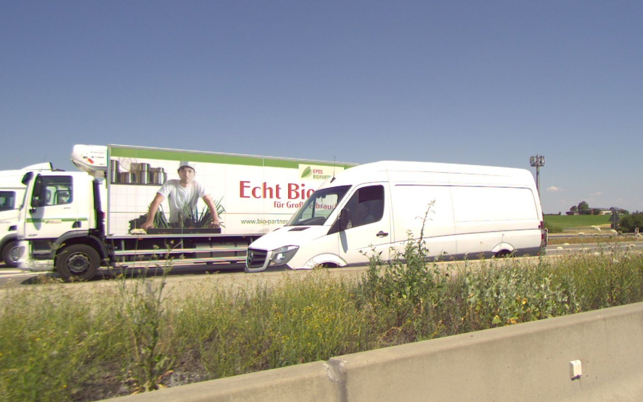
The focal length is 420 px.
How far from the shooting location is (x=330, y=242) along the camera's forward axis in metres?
7.26

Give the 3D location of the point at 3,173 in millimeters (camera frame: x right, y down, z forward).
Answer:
(-12105, -1009, 17091)

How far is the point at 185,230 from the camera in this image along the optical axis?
1294 centimetres

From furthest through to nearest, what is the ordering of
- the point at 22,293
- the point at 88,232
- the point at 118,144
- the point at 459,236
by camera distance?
the point at 118,144, the point at 88,232, the point at 22,293, the point at 459,236

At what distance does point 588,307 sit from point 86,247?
1247 centimetres

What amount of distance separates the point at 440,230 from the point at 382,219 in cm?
142

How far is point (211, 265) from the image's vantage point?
15.0 metres

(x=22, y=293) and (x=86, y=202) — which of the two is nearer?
(x=22, y=293)

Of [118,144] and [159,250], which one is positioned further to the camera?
[118,144]

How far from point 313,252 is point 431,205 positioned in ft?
8.44

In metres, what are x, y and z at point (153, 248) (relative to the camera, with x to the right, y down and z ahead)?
(-0.86, 0.24, 2.22)

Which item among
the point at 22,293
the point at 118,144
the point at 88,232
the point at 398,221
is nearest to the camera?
the point at 398,221

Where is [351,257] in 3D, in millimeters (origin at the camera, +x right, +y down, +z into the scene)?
(530, 931, 7226)

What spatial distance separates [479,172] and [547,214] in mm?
2332

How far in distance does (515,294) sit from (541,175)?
8.21 meters

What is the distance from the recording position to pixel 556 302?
302cm

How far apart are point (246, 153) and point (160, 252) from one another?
11.8 metres

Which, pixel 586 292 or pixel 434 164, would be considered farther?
pixel 434 164

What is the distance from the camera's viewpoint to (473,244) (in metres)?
8.56

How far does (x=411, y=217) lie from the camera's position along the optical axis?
26.1ft

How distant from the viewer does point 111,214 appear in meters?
12.2

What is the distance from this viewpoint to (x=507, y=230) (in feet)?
29.8

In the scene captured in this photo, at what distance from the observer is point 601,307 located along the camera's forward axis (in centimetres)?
294
